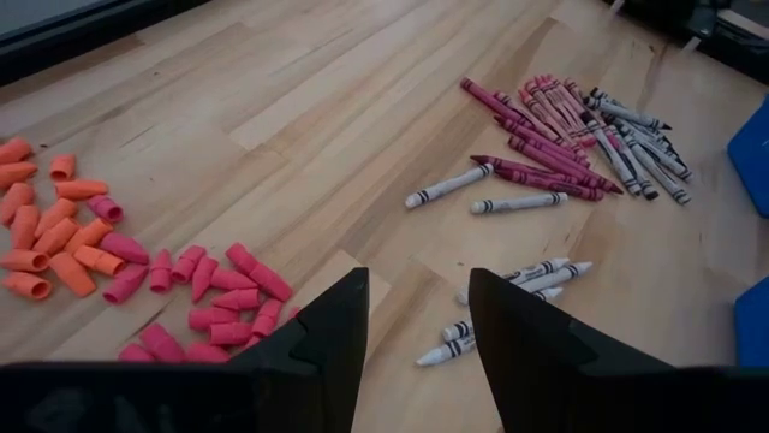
Do you know how far the fingertips are from the silver-white crayon at pixel (441,188)?
A. 18.1 centimeters
B. 12.8 centimeters
A.
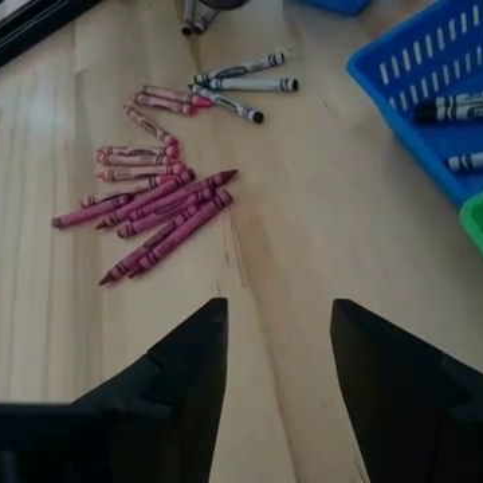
Do you know how far the fingertips are from the blue basket at pixel (472,46)?
A. 11.4 centimeters
B. 22.9 centimeters
C. 46.0 centimeters
B.
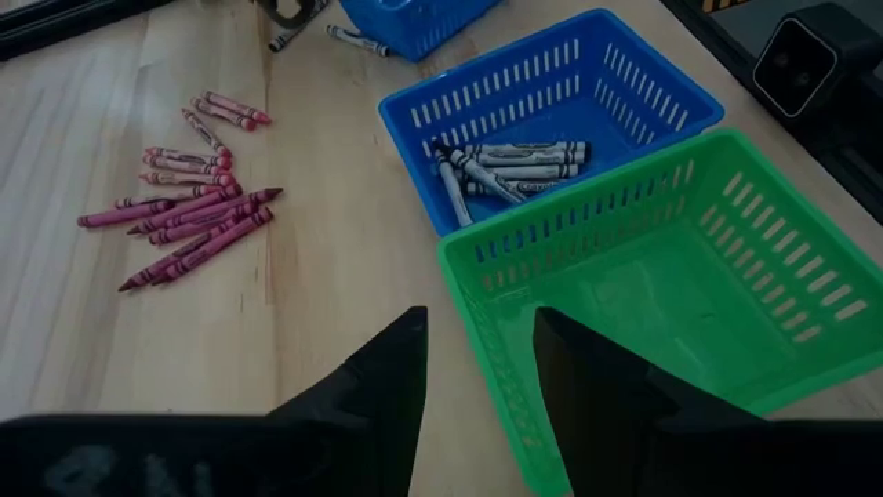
Do you know how far the fingertips are from the green basket at pixel (679,250)?
A. 17.7 centimeters
B. 38.4 centimeters
A.
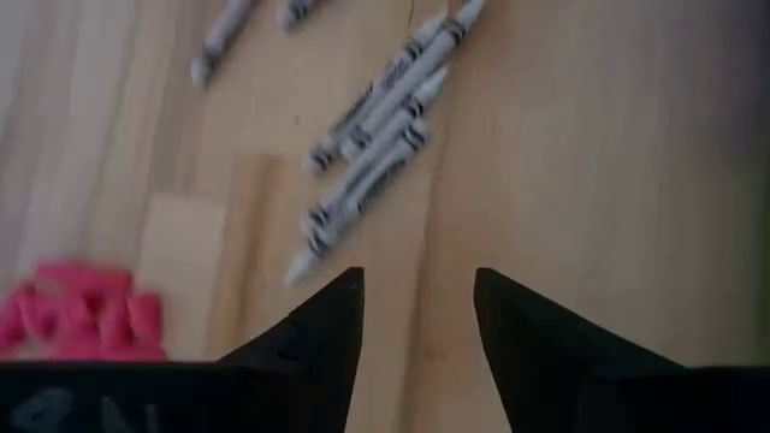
Do you know how far the fingertips are from the silver-white crayon at pixel (325,150)?
A. 17.7 centimeters
B. 8.6 centimeters
B.
